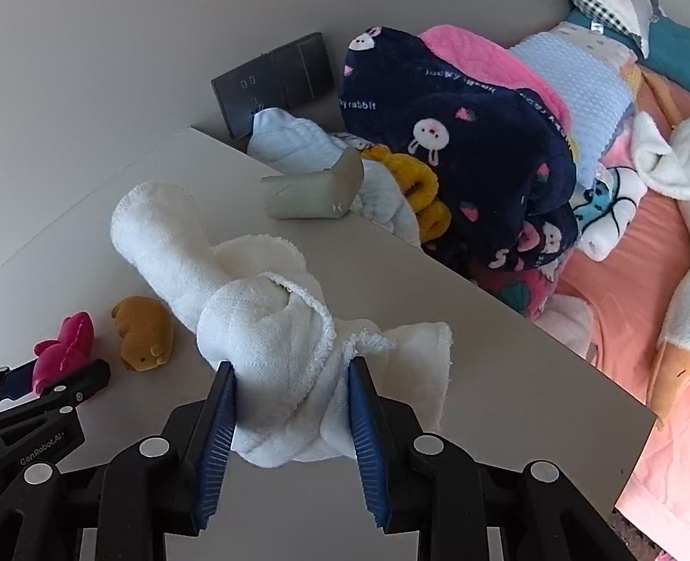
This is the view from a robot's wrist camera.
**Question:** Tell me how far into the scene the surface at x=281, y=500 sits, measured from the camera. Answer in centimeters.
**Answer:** 16.7

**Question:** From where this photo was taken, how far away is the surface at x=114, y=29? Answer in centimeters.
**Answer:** 27.3

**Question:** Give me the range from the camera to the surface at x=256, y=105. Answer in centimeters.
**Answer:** 44.4

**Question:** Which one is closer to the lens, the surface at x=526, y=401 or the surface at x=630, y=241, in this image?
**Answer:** surface at x=526, y=401

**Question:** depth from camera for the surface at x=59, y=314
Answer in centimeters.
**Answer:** 25.2

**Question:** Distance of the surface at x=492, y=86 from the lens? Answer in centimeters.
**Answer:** 38.8

